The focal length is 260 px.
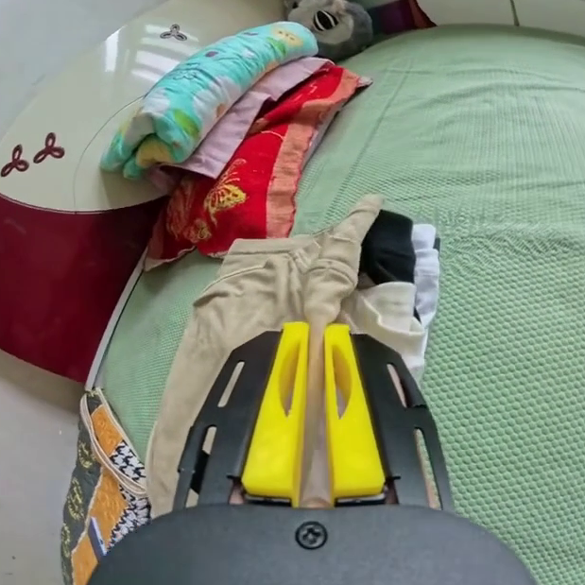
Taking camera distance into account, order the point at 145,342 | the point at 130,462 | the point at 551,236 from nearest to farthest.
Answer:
1. the point at 551,236
2. the point at 130,462
3. the point at 145,342

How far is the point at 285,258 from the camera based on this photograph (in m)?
0.249

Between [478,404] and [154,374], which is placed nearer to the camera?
[478,404]

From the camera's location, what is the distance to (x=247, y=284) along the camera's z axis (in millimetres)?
260

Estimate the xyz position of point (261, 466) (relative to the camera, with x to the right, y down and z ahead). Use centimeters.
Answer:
(-0.9, 4.5, 5.9)

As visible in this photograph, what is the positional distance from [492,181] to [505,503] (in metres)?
0.343

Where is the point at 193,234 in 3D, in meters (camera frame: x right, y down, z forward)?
(-0.200, -0.119, 0.516)

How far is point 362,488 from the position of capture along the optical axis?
52mm

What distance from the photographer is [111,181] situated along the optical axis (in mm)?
542

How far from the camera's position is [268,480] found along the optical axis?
5.5 cm

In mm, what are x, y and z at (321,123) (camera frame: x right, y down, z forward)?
(51, -346, 484)

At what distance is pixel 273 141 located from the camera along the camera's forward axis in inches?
18.03

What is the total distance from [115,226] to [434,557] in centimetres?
74.5

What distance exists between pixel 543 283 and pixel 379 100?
52.8 cm

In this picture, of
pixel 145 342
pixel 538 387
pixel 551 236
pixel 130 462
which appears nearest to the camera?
pixel 538 387

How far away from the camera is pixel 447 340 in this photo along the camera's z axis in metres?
0.207

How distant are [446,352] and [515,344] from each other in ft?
0.208

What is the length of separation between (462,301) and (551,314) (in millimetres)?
87

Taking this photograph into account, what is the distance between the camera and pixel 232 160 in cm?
46.5

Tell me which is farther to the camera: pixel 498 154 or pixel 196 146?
pixel 196 146

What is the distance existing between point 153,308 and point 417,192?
553 millimetres

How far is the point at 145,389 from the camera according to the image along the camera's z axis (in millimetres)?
440
